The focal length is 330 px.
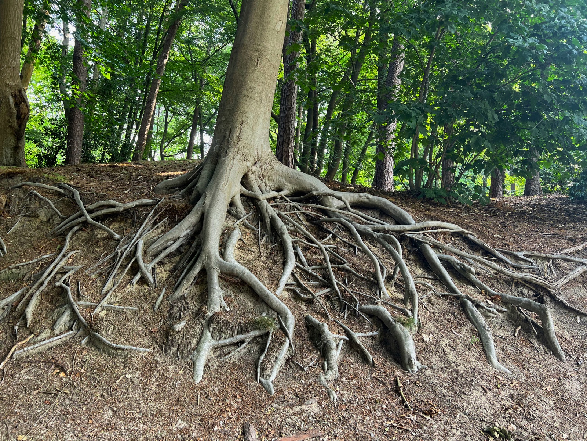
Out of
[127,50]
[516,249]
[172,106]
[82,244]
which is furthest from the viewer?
[172,106]

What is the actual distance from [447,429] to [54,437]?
10.1 feet

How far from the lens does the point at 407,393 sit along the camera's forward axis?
311 centimetres

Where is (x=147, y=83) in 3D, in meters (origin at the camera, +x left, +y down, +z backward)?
(5.88, -5.48, -13.34)

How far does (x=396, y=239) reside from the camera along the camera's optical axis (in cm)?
473

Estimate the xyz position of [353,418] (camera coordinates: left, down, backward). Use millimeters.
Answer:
(-510, 1673, -2803)

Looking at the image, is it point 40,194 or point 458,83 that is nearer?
point 40,194

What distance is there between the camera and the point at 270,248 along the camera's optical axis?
441 cm

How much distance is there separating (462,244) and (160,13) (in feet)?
52.8

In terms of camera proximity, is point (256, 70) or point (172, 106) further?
point (172, 106)

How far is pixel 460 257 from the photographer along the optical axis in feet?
16.5

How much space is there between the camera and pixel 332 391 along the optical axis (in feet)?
9.84

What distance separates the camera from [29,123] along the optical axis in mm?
16078

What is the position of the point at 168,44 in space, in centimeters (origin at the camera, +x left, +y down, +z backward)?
(439, -620, -1169)

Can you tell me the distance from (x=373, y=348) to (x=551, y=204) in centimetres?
712

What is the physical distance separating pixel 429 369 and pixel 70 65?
1022 centimetres

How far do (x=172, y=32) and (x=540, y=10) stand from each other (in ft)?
35.3

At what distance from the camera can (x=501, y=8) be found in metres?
5.49

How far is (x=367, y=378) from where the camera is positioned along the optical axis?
3205mm

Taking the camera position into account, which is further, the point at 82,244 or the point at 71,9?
the point at 71,9

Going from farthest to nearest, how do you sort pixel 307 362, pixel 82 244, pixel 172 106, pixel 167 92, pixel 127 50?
pixel 172 106 → pixel 167 92 → pixel 127 50 → pixel 82 244 → pixel 307 362

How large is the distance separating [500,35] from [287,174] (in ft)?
16.2

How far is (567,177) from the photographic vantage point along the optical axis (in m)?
7.46
